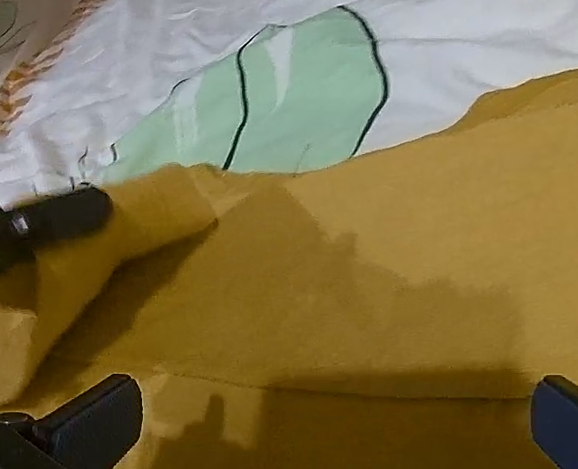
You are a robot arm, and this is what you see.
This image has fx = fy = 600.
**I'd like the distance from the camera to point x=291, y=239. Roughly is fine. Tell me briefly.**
That's 268 mm.

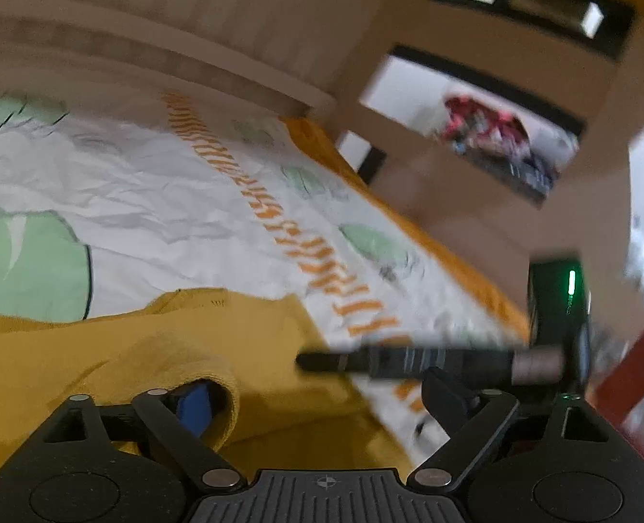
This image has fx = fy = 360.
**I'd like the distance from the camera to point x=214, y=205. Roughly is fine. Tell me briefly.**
That's 496 mm.

